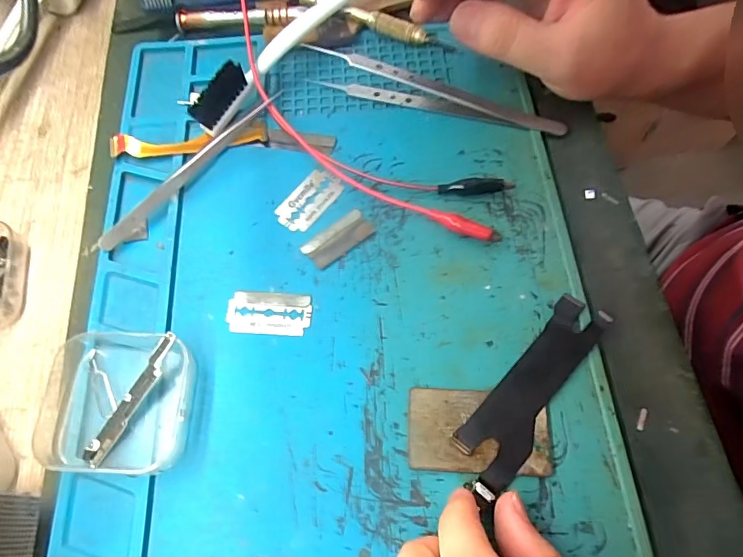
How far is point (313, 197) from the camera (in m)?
0.25
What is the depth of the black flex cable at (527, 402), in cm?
20.5
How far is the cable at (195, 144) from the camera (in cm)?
26.7
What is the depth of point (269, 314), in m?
0.23
